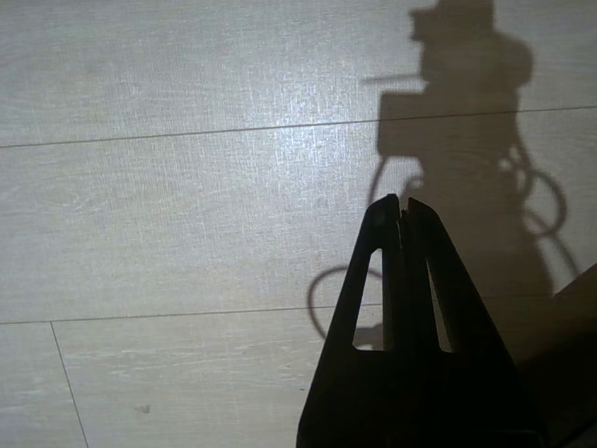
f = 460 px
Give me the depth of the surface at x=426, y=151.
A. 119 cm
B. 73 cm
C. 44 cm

C

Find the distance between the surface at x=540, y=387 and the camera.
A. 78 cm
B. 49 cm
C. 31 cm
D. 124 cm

B

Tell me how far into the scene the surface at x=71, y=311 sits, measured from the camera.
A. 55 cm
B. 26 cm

A

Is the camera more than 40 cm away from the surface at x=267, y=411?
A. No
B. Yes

B

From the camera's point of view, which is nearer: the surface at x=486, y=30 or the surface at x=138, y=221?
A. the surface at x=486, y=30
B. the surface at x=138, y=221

A

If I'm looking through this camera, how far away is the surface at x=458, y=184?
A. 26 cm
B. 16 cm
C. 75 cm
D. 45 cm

D

